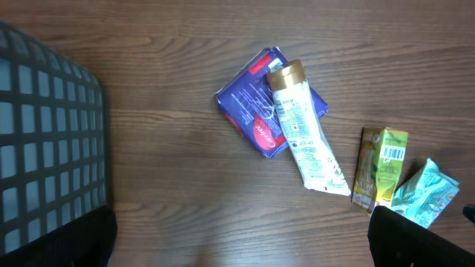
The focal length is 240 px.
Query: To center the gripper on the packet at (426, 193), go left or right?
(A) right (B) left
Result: A
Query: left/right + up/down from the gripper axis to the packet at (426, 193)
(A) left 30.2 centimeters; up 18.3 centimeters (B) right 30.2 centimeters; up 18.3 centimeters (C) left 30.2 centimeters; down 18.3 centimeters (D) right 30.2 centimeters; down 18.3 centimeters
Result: D
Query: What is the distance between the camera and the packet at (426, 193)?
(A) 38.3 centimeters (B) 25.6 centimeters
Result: A
